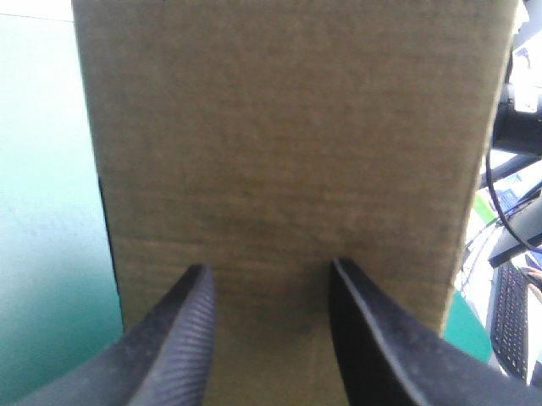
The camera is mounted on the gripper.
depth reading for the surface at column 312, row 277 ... 12 centimeters
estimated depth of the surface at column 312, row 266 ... 12 centimeters
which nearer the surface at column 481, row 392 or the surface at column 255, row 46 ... the surface at column 481, row 392
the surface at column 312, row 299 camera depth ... 12 centimeters
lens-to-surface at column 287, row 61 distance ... 10 centimeters
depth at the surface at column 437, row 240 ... 11 centimeters
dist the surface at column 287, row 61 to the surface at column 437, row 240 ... 6 centimeters
